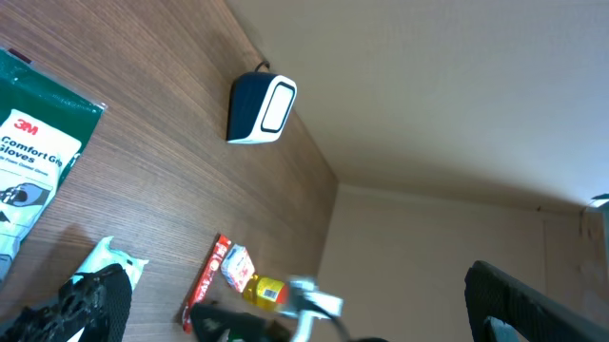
Operator: Quick one: tapping the long green glove package at column 49, row 118 to move it farther from the white barcode scanner at column 263, row 91. left or right side, as seen in the image?
a) left
b) right
Robot: b)
Operator: To get the long green glove package at column 49, row 118 more centred, should the arm rotate the camera a bit left?
a) yes
b) no
Robot: a)
Operator: Would a sideways shift to the camera's right take the gripper toward or away from the white barcode scanner at column 263, row 91?
a) away from
b) toward
Robot: a)
